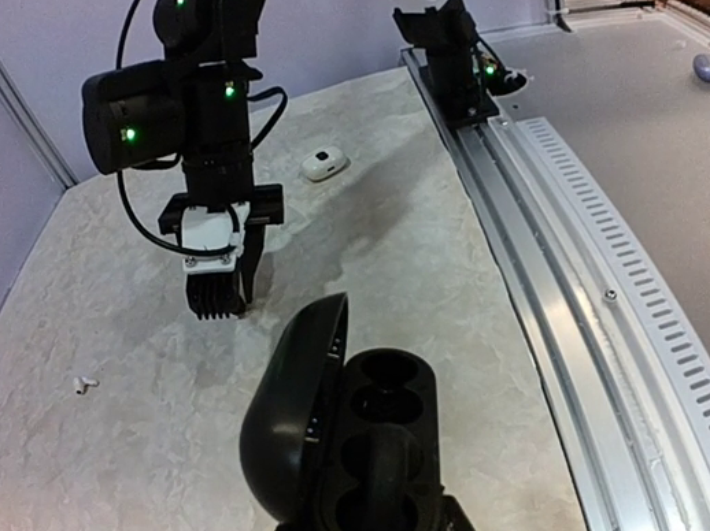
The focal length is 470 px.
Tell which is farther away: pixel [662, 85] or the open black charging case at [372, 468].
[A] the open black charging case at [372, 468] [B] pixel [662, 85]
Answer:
B
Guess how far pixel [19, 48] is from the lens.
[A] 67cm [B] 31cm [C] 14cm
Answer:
A
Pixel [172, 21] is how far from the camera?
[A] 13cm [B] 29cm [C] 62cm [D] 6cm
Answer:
B
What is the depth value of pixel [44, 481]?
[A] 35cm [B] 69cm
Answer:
A
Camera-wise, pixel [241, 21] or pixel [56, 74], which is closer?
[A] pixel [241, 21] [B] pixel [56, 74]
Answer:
A
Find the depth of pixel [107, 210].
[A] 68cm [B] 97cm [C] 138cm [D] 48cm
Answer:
A
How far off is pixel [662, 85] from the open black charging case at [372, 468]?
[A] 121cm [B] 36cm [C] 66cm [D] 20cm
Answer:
C
